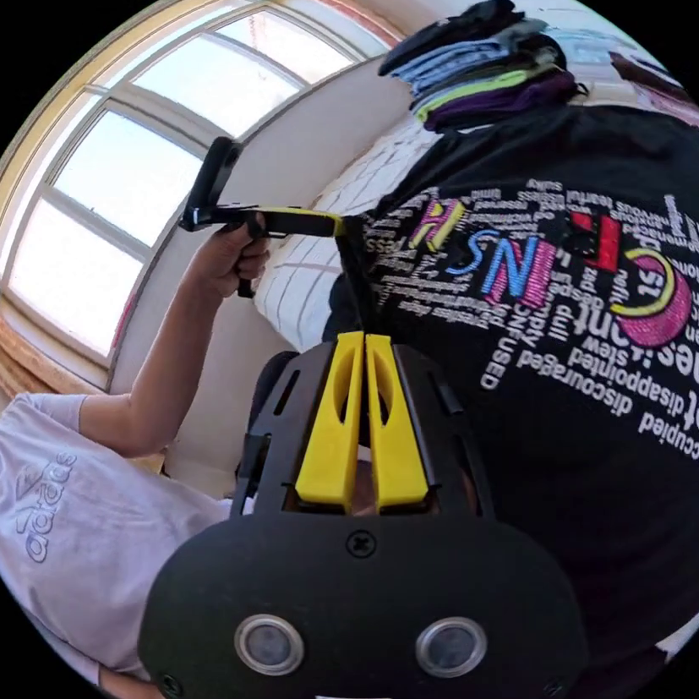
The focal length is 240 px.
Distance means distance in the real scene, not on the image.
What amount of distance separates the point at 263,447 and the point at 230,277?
265 millimetres

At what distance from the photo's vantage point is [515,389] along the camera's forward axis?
0.362ft

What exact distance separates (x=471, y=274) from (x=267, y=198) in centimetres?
112.2

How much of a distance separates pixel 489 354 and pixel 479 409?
0.113 ft

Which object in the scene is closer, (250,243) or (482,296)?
(482,296)

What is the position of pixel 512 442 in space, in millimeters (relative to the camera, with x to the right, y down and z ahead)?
(87, 49, 101)

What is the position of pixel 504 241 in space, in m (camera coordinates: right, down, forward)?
(0.117, -0.086, 0.149)

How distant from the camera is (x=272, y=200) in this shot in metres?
0.956

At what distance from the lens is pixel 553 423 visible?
0.088m

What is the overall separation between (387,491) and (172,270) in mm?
1222

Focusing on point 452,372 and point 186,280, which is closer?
point 452,372

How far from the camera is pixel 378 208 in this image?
317mm

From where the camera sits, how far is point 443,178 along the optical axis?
0.250 meters

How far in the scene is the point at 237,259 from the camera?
0.260 meters

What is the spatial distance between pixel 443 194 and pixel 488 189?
0.054m

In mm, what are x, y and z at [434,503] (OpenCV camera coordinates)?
(24, 43, 56)

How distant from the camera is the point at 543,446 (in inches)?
3.47

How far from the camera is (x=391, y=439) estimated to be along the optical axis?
2.77 inches

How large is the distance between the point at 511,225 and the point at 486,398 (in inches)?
5.55

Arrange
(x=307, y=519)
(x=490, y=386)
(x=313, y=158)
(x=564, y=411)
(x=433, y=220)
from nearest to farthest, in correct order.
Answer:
(x=307, y=519) < (x=564, y=411) < (x=490, y=386) < (x=433, y=220) < (x=313, y=158)

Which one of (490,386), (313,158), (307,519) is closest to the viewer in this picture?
(307,519)

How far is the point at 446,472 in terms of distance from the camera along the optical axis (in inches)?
2.34

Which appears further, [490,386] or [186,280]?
[186,280]
